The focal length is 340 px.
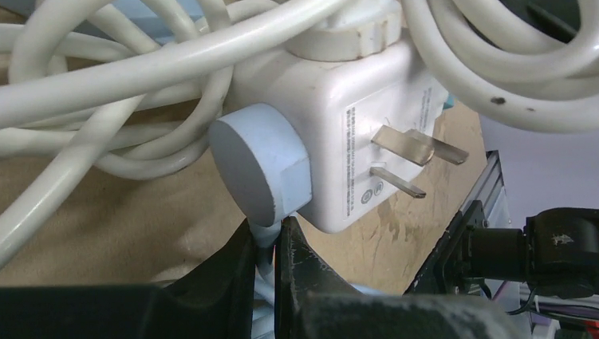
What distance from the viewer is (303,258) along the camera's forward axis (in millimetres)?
102

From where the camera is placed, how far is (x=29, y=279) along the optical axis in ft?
0.369

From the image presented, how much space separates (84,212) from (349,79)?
0.110 m

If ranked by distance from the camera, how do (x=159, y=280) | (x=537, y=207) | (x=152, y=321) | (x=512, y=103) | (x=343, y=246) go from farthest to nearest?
(x=537, y=207) → (x=343, y=246) → (x=159, y=280) → (x=512, y=103) → (x=152, y=321)

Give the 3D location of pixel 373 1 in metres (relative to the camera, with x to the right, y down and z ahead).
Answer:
(0.019, -0.043, 0.087)

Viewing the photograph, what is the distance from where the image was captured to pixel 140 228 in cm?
14.3

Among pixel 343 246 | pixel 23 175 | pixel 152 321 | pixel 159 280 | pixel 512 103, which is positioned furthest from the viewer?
pixel 343 246

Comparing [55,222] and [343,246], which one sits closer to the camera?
[55,222]

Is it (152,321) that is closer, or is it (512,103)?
(152,321)

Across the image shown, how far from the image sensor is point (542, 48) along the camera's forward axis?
0.079 metres

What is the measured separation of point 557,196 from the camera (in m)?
0.623

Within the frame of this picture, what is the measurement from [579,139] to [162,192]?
68.2 centimetres

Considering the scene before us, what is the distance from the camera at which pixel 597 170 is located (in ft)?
1.892

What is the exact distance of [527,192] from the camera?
651 millimetres

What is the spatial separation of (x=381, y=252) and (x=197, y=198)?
7.45 inches

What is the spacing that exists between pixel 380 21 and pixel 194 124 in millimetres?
59

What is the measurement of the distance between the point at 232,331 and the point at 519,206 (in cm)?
73.1

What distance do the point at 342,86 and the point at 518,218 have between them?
72.8cm

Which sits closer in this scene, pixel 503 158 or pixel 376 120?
pixel 376 120

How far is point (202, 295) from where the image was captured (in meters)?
0.073

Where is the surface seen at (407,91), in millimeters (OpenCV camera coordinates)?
(31, -23, 100)

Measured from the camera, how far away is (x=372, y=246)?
28.7 centimetres

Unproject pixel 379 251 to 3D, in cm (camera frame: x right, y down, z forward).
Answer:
(6.8, 7.0, 29.6)
